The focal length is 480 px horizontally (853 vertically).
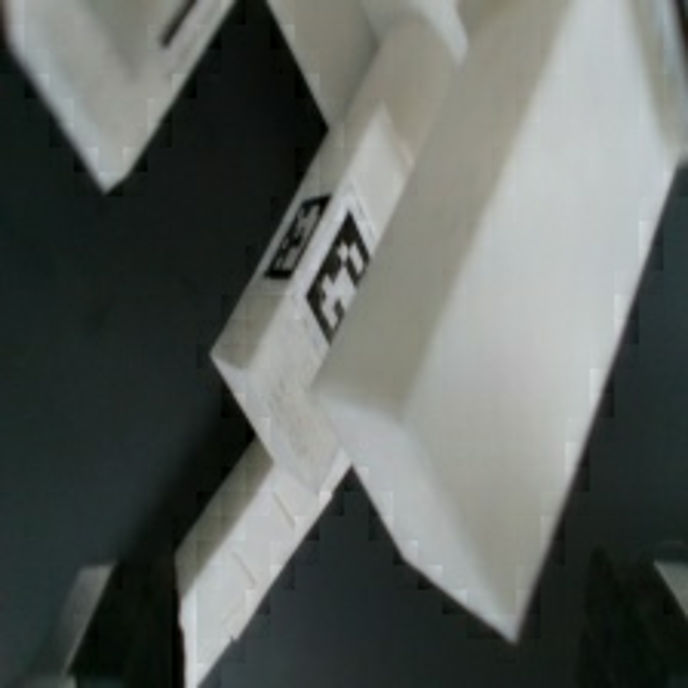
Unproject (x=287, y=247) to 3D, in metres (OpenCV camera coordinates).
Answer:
(-0.020, -0.017, 0.159)

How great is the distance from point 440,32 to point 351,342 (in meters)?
0.10

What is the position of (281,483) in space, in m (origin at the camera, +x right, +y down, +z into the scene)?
(-0.024, 0.029, 0.174)

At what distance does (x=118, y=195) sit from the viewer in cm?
17.5

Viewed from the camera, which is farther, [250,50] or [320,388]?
[250,50]

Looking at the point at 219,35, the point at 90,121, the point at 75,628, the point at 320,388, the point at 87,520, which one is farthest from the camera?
the point at 87,520

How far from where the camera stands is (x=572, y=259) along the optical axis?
0.09 m

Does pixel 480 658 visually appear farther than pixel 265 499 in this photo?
Yes

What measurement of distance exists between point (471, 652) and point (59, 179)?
210 mm

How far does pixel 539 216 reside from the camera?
8.6cm

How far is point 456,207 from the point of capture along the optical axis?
8.8 centimetres

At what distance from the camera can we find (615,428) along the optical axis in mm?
222

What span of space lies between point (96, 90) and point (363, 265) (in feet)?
0.26

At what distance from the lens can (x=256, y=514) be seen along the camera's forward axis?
0.17 metres

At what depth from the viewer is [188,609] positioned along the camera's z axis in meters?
0.18

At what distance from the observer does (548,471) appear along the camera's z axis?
0.285 ft

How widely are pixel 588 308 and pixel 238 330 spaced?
0.10m

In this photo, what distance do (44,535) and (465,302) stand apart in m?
0.19

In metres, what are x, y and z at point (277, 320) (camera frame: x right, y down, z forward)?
(-0.021, -0.003, 0.143)

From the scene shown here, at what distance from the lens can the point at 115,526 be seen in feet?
0.66

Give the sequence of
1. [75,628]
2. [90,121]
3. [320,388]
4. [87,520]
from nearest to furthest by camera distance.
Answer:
[75,628] → [320,388] → [90,121] → [87,520]

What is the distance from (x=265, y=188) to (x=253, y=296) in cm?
3.0

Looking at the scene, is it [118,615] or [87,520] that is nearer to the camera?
[118,615]
